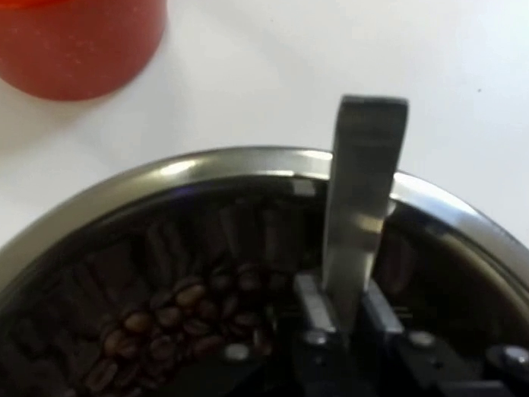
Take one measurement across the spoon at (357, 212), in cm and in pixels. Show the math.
True size: about 1.5 cm
Endpoints: (326, 207), (385, 218)
Size in the image = sqrt((385 - 326)^2 + (218 - 207)^2) = 60 px
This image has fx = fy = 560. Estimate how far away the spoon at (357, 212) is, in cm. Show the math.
Distance = focal length * true size / size in the image = 560 * 1.5 / 60 = 14.0 cm
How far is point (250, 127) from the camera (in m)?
0.234
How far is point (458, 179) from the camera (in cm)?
23.4
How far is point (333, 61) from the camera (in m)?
0.240
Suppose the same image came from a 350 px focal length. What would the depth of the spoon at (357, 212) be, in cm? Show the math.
Distance = focal length * true size / size in the image = 350 * 1.5 / 60 = 8.8 cm
